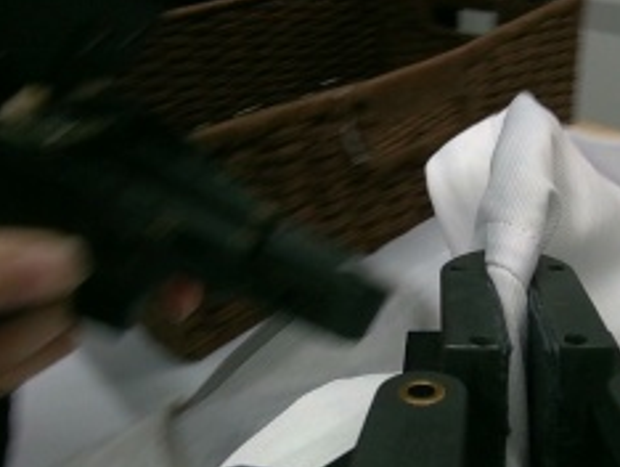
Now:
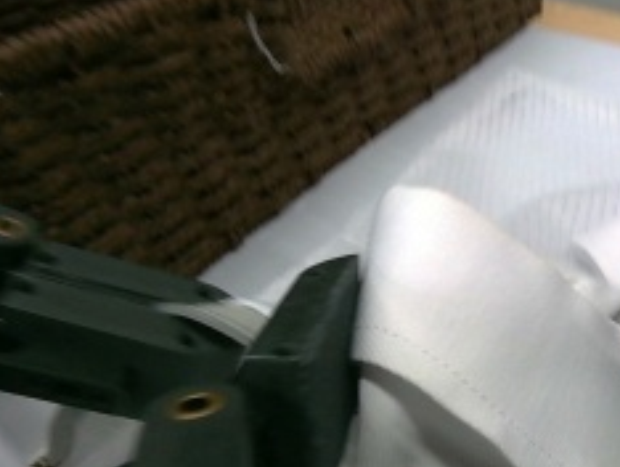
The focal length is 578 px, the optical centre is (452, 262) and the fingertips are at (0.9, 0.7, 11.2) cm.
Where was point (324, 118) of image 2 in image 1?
[389, 199]
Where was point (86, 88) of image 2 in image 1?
[231, 164]
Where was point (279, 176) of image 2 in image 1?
[347, 241]
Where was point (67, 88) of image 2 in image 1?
[219, 163]
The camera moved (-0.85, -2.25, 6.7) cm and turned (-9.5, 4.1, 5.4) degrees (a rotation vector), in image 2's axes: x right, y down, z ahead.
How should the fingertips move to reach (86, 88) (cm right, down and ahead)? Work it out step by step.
Match in image 1: (231, 164)
Lens distortion: small
With the camera's turn undone = (231, 164) rotated by (9.5, -4.1, -5.4) degrees = (158, 82)
Parallax in x = 158 - 86 = 72 px
Pixels from centre = 158 - 452 = -294 px
Depth = (focal length * move right - pixels from centre * move ahead) / parallax = (578 * (-0.85) - (-294) * 6.7) / 72 = (-491.3 - (-1969.8)) / 72 = 1478.5 / 72 = 20.5 cm
Right of the camera: about -13.1 cm
Down from the camera: about -6.2 cm
Offset = (right, down, depth) - fingertips = (-13.1, -6.2, 20.5) - (0.9, 0.7, 11.2) = (-14.0, -6.9, 9.3) cm
Would the fingertips close on that exact spot? no
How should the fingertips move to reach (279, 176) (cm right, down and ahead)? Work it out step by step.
Match in image 1: (347, 241)
Lens distortion: small
With the camera's turn undone = (347, 241) rotated by (9.5, -4.1, -5.4) degrees = (295, 155)
Parallax in y = 155 - 176 = -21 px
Pixels from centre = 155 - 262 = -107 px
Depth = (focal length * move down - pixels from centre * move ahead) / parallax = (578 * (-2.25) - (-107) * 6.7) / (-21) = (-1300.5 - (-716.9)) / (-21) = -583.6 / (-21) = 27.8 cm
Right of the camera = (x - centre x) * depth / focal length = (279 - 452) * 27.8 / 578 = -8.3 cm
Down from the camera = (y - centre y) * depth / focal length = (176 - 262) * 27.8 / 578 = -4.1 cm
Offset = (right, down, depth) - fingertips = (-8.3, -4.1, 27.8) - (0.9, 0.7, 11.2) = (-9.2, -4.8, 16.6) cm
Would the fingertips close on that exact spot? no
